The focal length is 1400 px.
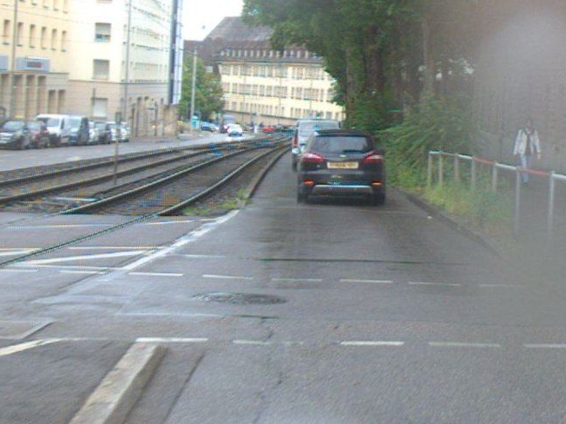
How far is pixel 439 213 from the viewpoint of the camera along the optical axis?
24856mm

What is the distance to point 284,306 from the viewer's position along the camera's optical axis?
1166 centimetres

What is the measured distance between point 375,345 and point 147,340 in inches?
66.3

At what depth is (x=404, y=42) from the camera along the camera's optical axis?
47.8 metres

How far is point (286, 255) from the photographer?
17.0 meters

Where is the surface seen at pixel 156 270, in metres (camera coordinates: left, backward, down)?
(1.25, -14.37, 0.55)

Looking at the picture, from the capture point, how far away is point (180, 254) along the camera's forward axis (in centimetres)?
1658

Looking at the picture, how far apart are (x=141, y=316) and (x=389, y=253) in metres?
6.50

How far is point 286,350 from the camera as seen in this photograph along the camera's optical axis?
9.46 metres

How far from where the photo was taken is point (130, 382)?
739 cm

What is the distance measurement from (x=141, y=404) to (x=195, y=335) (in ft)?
8.48

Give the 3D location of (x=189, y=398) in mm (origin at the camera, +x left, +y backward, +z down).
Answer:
(489, -7730, 950)

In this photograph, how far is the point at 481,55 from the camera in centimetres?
6466

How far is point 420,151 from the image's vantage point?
35.9m

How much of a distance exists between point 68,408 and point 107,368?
1136 mm

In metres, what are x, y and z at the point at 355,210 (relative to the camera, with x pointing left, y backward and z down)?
(-1.38, -26.69, -0.03)
